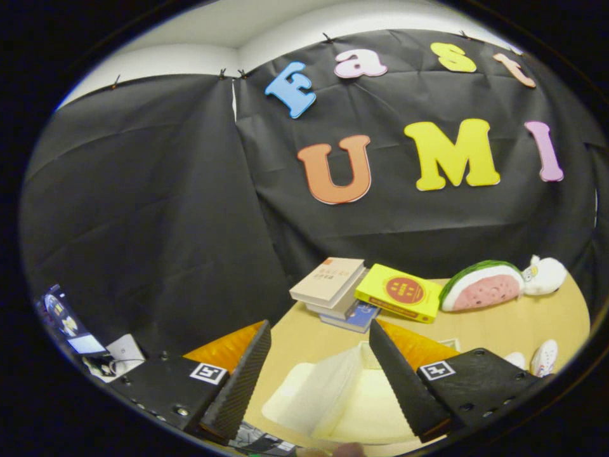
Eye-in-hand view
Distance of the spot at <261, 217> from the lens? 1.047 m
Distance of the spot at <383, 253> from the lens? 0.851 m
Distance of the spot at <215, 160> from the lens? 0.886 m
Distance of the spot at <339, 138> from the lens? 0.834 m
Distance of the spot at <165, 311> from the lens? 0.660 m
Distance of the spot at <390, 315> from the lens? 0.547 m
